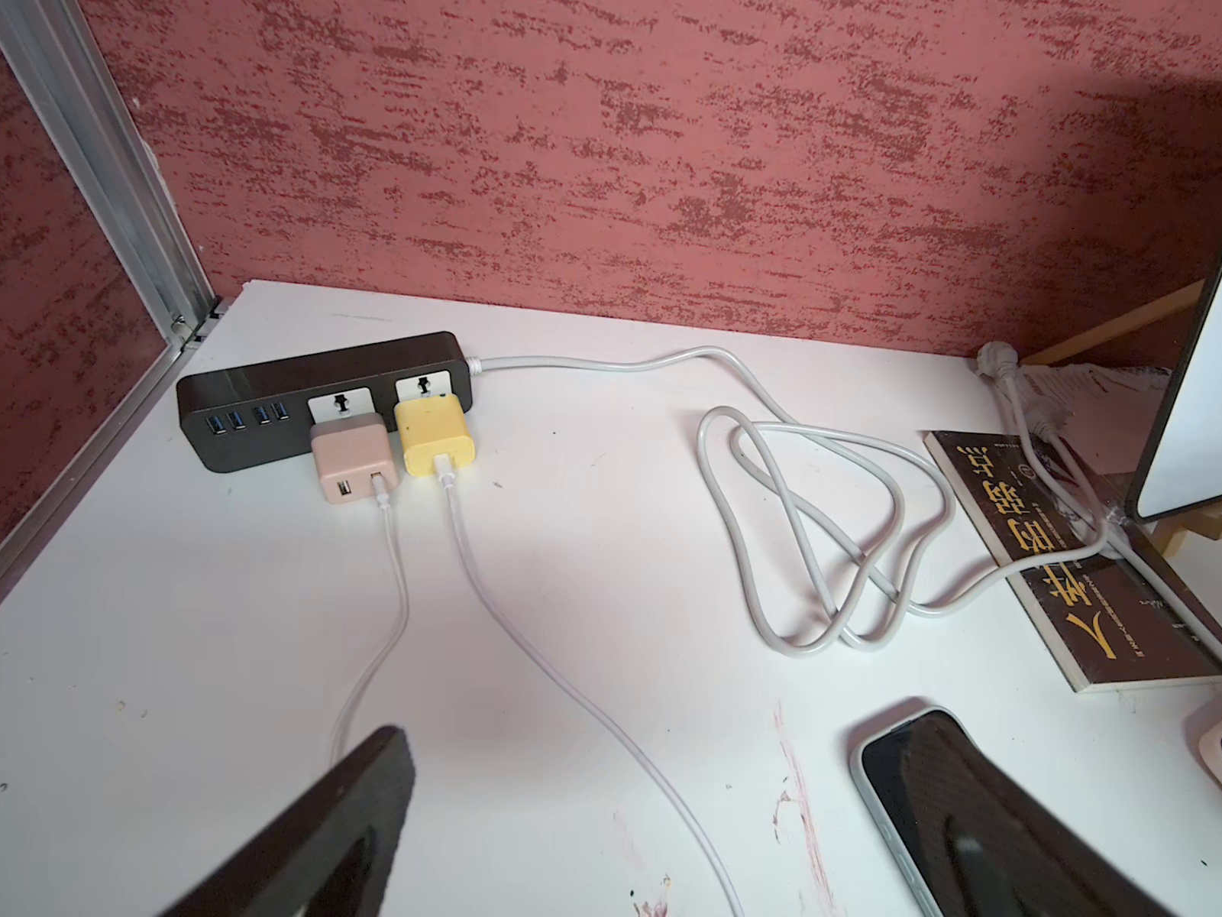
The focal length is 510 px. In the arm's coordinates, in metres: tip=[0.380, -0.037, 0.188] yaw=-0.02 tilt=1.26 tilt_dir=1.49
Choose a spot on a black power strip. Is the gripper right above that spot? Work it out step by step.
Black power strip: pixel (321, 397)
Spot straight below the gripper: (581, 890)
Gap right in the picture ~ -0.183 m
Gap up in the picture ~ 0.213 m
Picture right, in the arm's axes = (cos(yaw), sin(yaw)) = (cos(-0.02), sin(-0.02)) = (1.000, -0.020)
Picture up, in the arm's axes = (-sin(yaw), cos(yaw)) = (0.020, 1.000)
Move = gap right * picture right + gap up * picture up = -0.183 * (1.000, -0.020) + 0.213 * (0.020, 1.000) = (-0.179, 0.217) m
New position = tip + move = (0.380, -0.037) + (-0.179, 0.217) = (0.201, 0.180) m
Distance to move = sqrt((-0.179)**2 + 0.217**2) = 0.281 m
Lined up (within 0.02 m)? 0.281 >= 0.02, so no
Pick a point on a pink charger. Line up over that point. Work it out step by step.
Pink charger: pixel (348, 461)
Spot straight below the gripper: (581, 890)
Gap right in the picture ~ -0.159 m
Gap up in the picture ~ 0.181 m
Picture right, in the arm's axes = (cos(yaw), sin(yaw)) = (cos(-0.02), sin(-0.02)) = (1.000, -0.020)
Picture up, in the arm's axes = (-sin(yaw), cos(yaw)) = (0.020, 1.000)
Move = gap right * picture right + gap up * picture up = -0.159 * (1.000, -0.020) + 0.181 * (0.020, 1.000) = (-0.155, 0.184) m
New position = tip + move = (0.380, -0.037) + (-0.155, 0.184) = (0.225, 0.147) m
Distance to move = sqrt((-0.155)**2 + 0.184**2) = 0.241 m
Lined up already (within 0.02 m)? 0.241 >= 0.02, so no
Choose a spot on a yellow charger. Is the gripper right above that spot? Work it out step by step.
Yellow charger: pixel (434, 437)
Spot straight below the gripper: (581, 890)
Gap right in the picture ~ -0.117 m
Gap up in the picture ~ 0.208 m
Picture right, in the arm's axes = (cos(yaw), sin(yaw)) = (cos(-0.02), sin(-0.02)) = (1.000, -0.020)
Picture up, in the arm's axes = (-sin(yaw), cos(yaw)) = (0.020, 1.000)
Move = gap right * picture right + gap up * picture up = -0.117 * (1.000, -0.020) + 0.208 * (0.020, 1.000) = (-0.113, 0.210) m
New position = tip + move = (0.380, -0.037) + (-0.113, 0.210) = (0.267, 0.173) m
Distance to move = sqrt((-0.113)**2 + 0.210**2) = 0.238 m
Lined up (within 0.02 m)? 0.238 >= 0.02, so no
